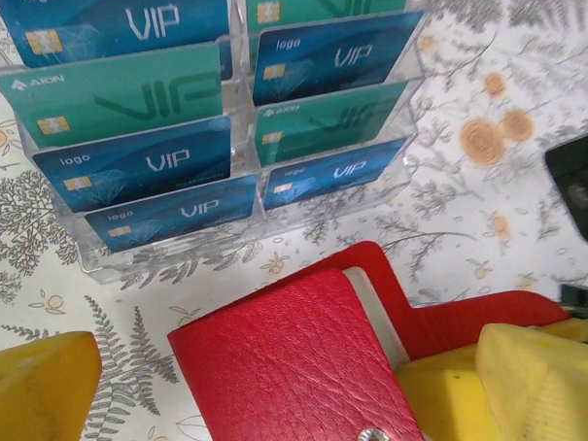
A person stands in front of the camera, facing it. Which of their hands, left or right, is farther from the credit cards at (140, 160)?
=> left
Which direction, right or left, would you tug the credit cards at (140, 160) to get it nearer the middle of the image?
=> right
